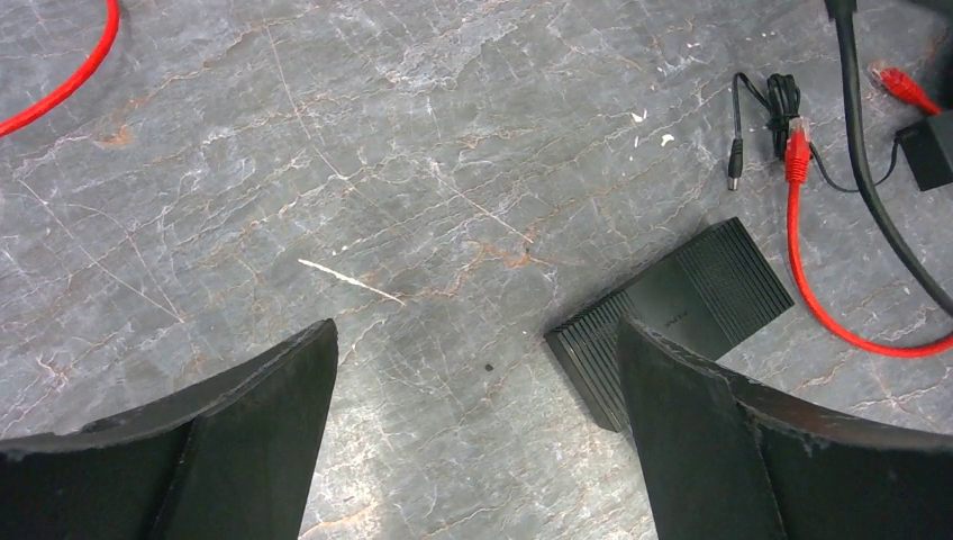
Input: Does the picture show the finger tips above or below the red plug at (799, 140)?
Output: below
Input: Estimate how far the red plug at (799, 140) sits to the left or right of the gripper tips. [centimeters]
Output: right: 21.1
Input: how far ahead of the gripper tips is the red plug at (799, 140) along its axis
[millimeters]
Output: 188
